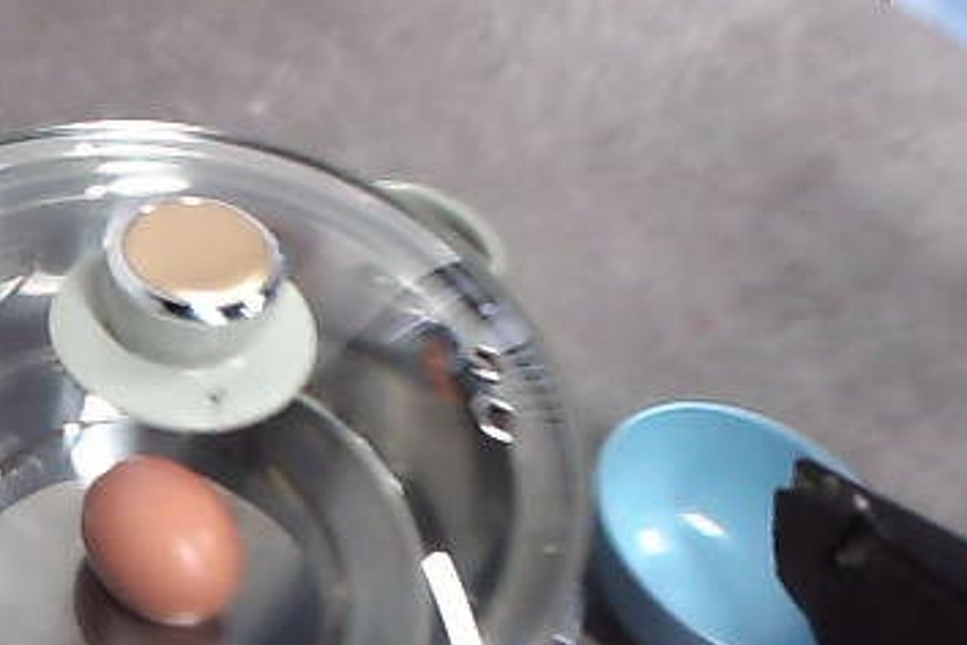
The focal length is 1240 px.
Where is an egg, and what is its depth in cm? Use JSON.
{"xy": [162, 534], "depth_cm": 38.7}
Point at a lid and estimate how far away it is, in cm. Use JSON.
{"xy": [192, 312], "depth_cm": 31.6}
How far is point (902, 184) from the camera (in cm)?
76.5
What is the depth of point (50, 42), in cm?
70.0
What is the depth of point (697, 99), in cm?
79.3
